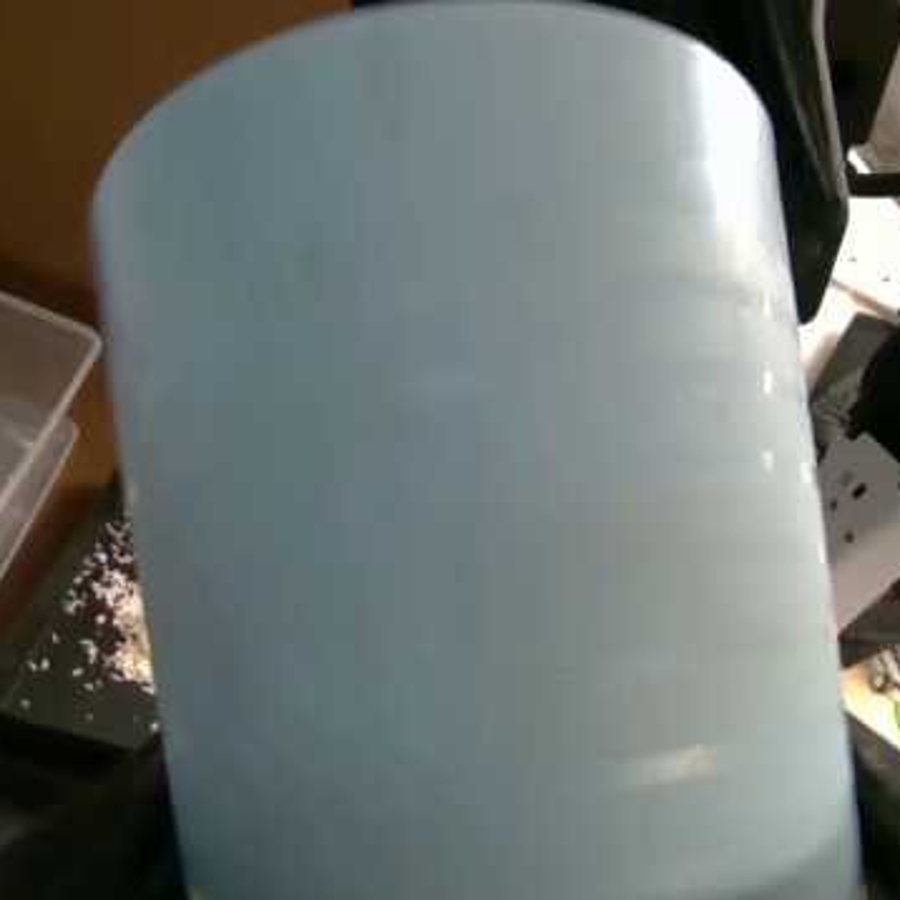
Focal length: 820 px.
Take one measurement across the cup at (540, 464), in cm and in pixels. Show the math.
Physical span ≈ 5.9 cm
Opposite edges: (131, 517), (807, 430)
Apparent span = √((807 - 131)² + (517 - 430)²) = 682 px
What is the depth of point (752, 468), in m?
0.065
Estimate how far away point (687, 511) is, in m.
0.062
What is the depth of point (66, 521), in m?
0.591
